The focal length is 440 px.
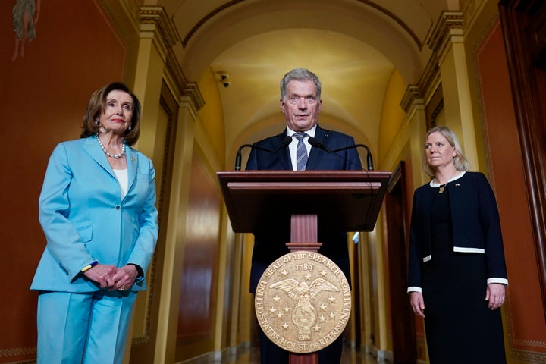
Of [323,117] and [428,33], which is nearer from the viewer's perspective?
[428,33]

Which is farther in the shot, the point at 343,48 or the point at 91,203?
the point at 343,48

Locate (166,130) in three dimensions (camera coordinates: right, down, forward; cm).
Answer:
(-121, -59, 505)

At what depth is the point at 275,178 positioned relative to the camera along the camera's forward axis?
1.21 metres

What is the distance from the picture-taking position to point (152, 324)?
4.50 metres

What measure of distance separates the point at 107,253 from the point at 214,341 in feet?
21.4

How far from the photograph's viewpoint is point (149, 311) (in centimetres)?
441

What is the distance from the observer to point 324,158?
149 cm

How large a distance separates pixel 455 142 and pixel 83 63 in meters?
2.37

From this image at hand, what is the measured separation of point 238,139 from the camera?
8.95 m

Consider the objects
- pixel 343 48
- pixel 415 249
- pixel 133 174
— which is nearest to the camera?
pixel 133 174

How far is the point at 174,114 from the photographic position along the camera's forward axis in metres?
5.28

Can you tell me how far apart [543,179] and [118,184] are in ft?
8.18

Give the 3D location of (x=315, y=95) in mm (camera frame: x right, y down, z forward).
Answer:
(154, -315, 1628)

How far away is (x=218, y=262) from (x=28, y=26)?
5999 mm

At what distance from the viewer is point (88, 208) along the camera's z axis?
1.54 metres

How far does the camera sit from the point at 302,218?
4.25ft

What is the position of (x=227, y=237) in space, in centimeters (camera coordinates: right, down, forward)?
(-84, 104, 830)

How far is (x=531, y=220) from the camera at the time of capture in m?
2.83

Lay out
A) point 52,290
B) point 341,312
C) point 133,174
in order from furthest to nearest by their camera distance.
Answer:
point 133,174
point 52,290
point 341,312

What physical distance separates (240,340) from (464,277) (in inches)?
349

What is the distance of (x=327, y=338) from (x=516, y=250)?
2.46 metres

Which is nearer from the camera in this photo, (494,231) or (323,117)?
(494,231)
